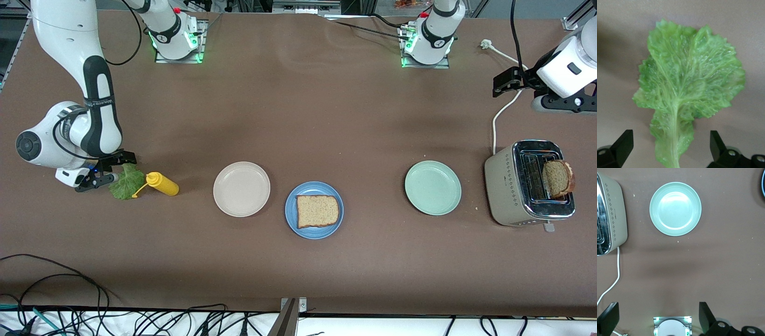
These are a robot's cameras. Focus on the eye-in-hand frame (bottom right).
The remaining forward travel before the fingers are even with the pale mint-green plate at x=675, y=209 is 0.390 m.
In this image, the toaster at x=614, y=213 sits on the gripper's left.
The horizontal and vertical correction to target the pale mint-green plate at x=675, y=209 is 0.037 m right and 0.204 m up.
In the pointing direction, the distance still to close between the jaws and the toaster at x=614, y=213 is 0.283 m.
